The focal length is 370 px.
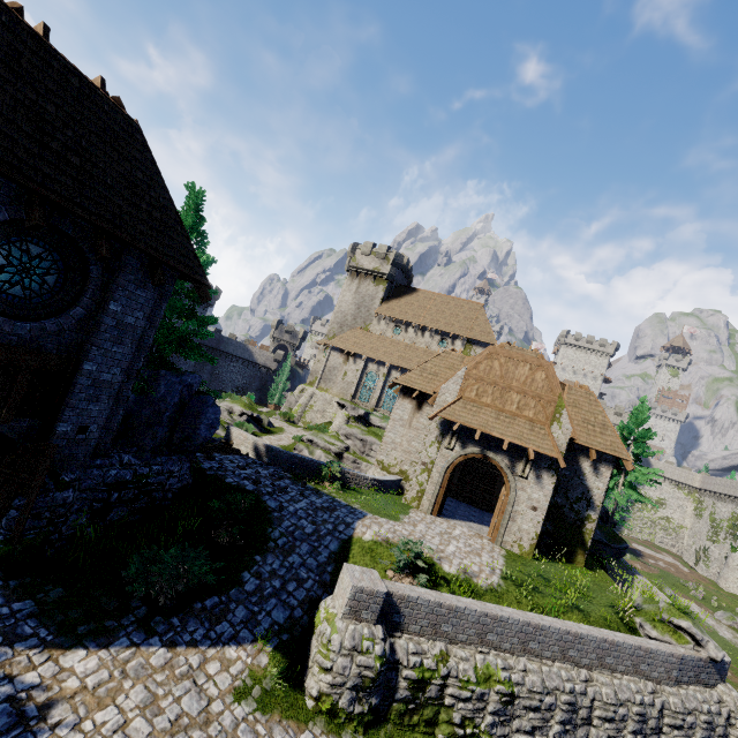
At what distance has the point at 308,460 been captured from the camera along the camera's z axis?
18.1 meters

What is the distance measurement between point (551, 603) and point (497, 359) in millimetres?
10527

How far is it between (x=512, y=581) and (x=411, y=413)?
10827 mm

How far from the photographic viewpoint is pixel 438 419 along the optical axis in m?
19.1

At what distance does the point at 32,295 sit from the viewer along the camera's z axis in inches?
302

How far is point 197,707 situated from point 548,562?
15873 millimetres

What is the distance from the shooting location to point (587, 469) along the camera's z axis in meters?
19.3

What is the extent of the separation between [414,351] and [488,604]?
33.5 metres

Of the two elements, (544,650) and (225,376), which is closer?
(544,650)

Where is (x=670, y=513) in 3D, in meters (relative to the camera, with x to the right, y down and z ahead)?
(57.92, 27.80, 70.88)

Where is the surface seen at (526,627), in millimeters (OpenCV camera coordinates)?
(4589, 7547, 10758)

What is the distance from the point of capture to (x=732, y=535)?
189 ft

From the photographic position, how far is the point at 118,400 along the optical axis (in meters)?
9.62

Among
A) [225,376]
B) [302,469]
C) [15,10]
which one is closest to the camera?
[15,10]

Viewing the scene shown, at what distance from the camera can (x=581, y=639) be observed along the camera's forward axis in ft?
37.0

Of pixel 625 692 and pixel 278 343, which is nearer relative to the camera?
pixel 625 692

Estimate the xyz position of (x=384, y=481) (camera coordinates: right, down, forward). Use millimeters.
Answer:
(831, 6003, 19703)

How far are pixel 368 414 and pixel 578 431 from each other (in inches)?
842

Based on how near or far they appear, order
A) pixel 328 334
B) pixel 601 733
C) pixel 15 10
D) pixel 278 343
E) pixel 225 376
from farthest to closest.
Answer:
pixel 278 343, pixel 225 376, pixel 328 334, pixel 601 733, pixel 15 10

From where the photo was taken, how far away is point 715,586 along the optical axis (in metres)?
54.3

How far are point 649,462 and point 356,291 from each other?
6832 cm

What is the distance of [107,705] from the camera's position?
20.7 feet
